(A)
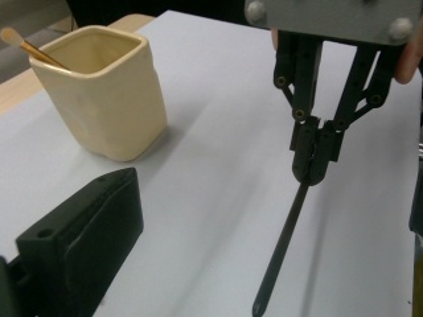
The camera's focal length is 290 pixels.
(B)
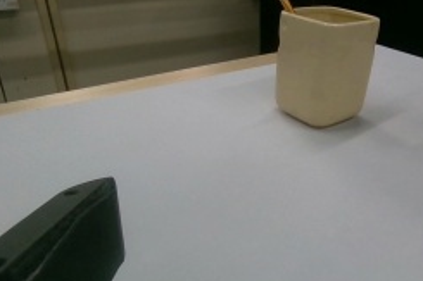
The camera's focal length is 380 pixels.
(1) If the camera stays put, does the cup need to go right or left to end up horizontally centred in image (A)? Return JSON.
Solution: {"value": "right"}
